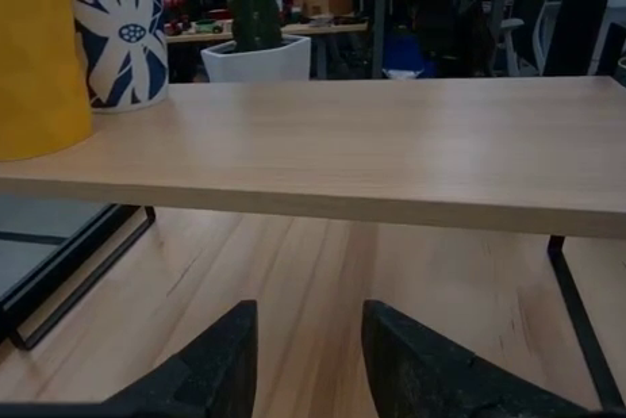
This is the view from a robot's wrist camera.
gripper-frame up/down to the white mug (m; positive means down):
-0.095
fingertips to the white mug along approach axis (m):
0.218
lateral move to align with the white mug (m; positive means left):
0.114
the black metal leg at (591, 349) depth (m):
0.280
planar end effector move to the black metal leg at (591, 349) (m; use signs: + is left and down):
-0.192, 0.102
